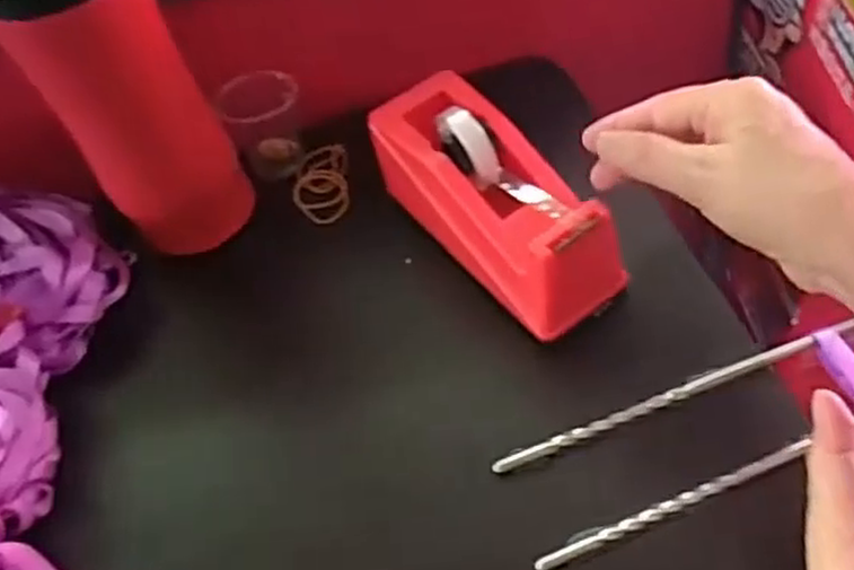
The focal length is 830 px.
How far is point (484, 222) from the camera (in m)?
0.415
